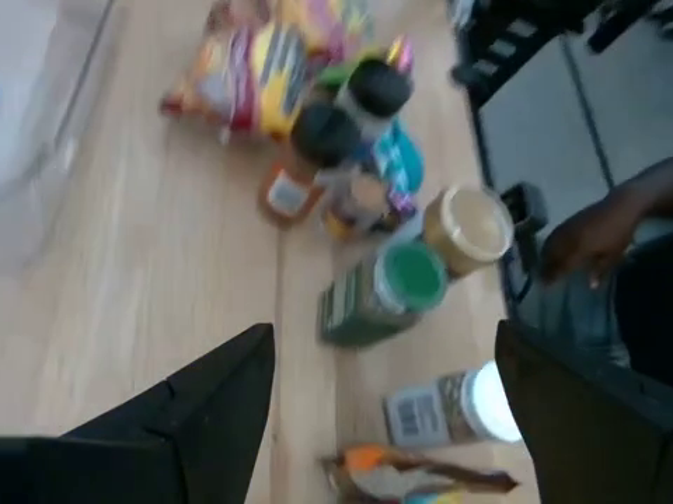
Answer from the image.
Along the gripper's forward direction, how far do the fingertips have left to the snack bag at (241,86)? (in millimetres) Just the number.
264
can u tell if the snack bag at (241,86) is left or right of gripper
left
